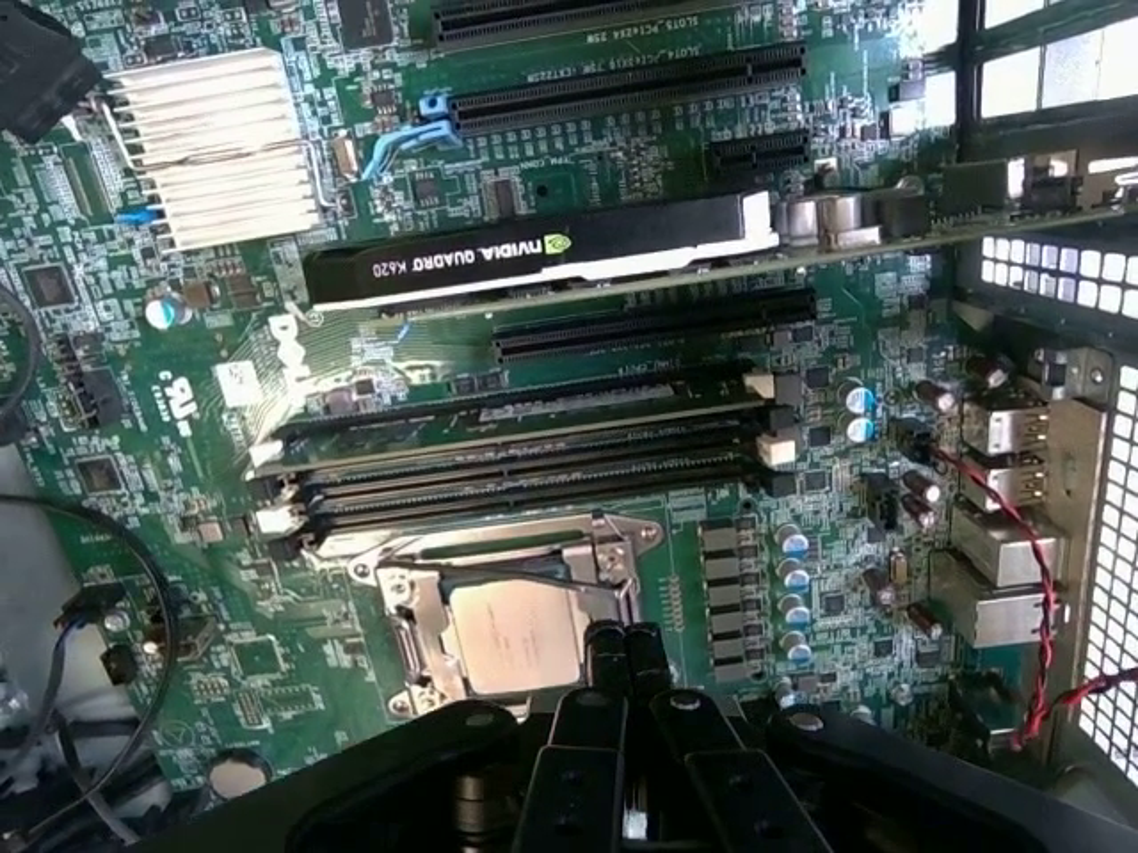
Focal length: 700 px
Q1. Suppose the picture is rotated 270 degrees clockwise. Is the finned heatsink then in the top or bottom half?
A1. bottom

Q2. With depth measured from the camera, does `depth(the graphics card at (534,258)) < depth(the metal-framed socket)` hold?
A2. yes

Q3. To stack the metal-framed socket on top of the finned heatsink, which way across the picture must the metal-framed socket be moved, left or right?
A3. left

Q4. If you cropped rows off the top of the photo one at a time, which of the metal-framed socket or the graphics card at (534,258) would disappear first?
A4. the graphics card

